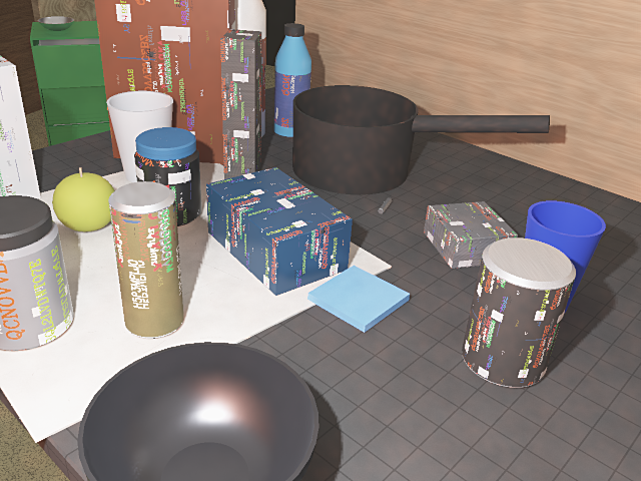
### What's the front-to-back distance from the tile near (359, 298) to the bottle near (290, 76), relative to the camera in centimetres? Use a full sentence.
With the tile near (359, 298) set to zero depth, the bottle near (290, 76) sits at 32.9 cm.

### Say which is more distant from the camera: pixel (121, 338) or the box near (464, 231). Use a full sentence.
Between pixel (121, 338) and the box near (464, 231), the object deeper in the scene is the box near (464, 231).

### Please determine how far apart pixel (305, 135) and pixel (220, 379) are. (Unit: centimetres) Use a full sentence.
Measured point to point, pixel (305, 135) and pixel (220, 379) are 42.4 cm apart.

### How far back from the lens is pixel (116, 29) in centimetres? Use a full sentence.
The distance from the camera to pixel (116, 29) is 81.0 cm.

### which is nearer, pixel (100, 438) or pixel (245, 93)
Use a full sentence.
Weighing pixel (100, 438) against pixel (245, 93) for camera distance, the nearer is pixel (100, 438).

### Could you check if pixel (305, 135) is closer to the camera than 200 cm?
Yes

### Depth-wise, how much farther is pixel (269, 100) than pixel (220, 379) in centimetres? Use a full sentence.
Seen from the camera, pixel (269, 100) lies further off than pixel (220, 379) by about 66.0 cm.

### Judging from the image, how far is the tile near (359, 298) from the box near (464, 231) in centimetres? Use a full sentence.
The box near (464, 231) lies at a distance from the tile near (359, 298) of about 15.3 cm.

